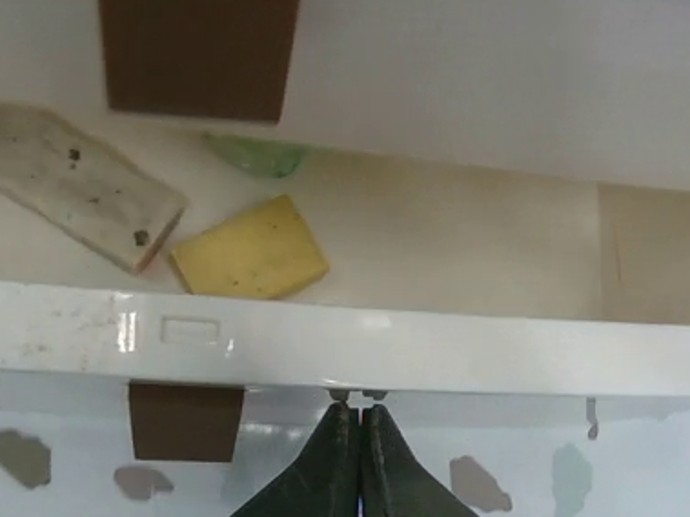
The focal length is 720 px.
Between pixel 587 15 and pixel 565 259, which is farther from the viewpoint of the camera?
pixel 565 259

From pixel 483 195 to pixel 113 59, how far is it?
14.7cm

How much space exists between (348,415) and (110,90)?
74mm

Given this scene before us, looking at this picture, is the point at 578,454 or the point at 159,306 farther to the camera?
the point at 578,454

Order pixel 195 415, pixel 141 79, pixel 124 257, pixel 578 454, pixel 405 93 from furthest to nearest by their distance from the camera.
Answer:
pixel 578 454 > pixel 124 257 > pixel 195 415 > pixel 405 93 > pixel 141 79

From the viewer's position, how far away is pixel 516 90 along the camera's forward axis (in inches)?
4.22

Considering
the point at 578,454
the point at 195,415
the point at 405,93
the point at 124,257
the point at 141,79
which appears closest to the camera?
the point at 141,79

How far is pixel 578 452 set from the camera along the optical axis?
20.0cm

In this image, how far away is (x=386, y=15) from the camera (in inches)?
3.60

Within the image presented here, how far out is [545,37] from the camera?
0.316ft

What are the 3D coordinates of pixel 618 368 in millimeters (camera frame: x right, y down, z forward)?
(52, 21, 134)

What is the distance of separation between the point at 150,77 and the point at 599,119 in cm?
7.0

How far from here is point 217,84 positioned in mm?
83

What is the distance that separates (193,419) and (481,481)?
0.299 feet

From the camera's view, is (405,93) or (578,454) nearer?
(405,93)

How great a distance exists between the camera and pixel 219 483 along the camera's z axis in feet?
0.58

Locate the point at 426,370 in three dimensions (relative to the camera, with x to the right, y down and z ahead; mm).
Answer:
(15, 20, 126)

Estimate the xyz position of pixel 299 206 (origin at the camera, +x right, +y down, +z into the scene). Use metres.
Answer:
(-0.012, -0.014, 0.199)

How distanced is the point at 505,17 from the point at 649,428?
15.7cm

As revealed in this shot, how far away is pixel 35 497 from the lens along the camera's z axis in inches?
6.61

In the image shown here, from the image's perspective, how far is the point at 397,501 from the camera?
0.09 meters

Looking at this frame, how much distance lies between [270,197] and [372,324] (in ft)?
0.27

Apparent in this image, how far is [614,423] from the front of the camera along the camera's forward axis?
0.21 m
